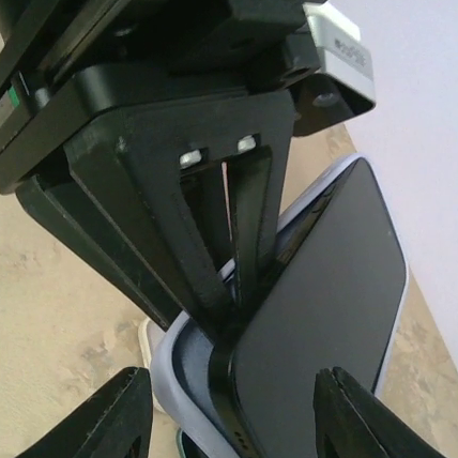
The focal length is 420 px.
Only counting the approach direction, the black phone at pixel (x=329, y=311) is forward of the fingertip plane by 4.4 cm.
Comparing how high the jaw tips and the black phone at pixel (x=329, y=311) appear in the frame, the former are lower.
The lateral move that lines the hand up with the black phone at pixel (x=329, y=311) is 3.1 cm to the right.
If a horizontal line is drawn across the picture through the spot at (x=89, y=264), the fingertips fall below it.
